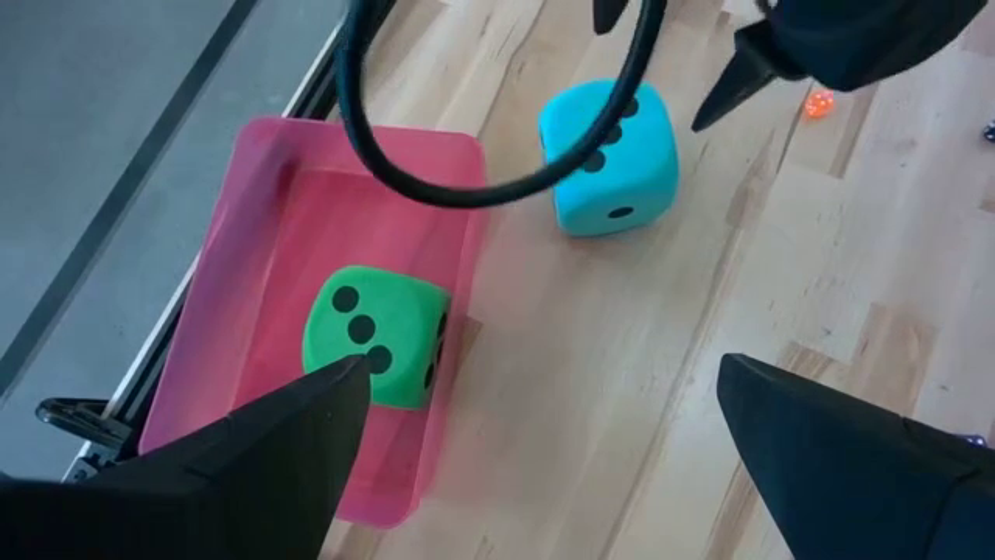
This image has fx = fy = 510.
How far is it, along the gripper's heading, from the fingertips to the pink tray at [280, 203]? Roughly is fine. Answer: roughly 318mm
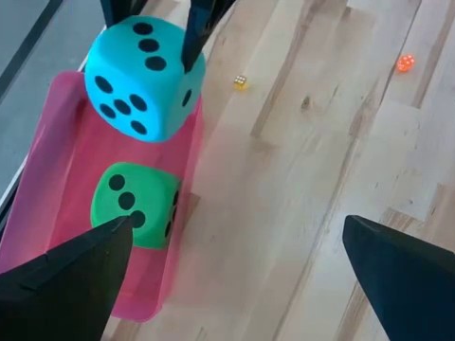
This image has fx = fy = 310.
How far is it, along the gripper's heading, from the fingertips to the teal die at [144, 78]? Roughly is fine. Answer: roughly 143mm
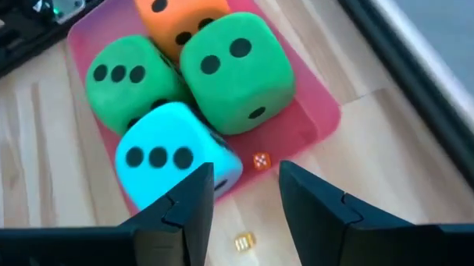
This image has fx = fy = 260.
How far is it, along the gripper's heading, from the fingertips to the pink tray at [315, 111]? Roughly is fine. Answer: roughly 145mm
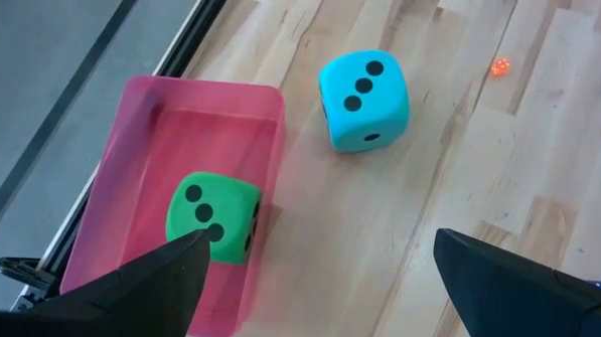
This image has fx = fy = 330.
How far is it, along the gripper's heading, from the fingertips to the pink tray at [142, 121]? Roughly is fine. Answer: roughly 303mm
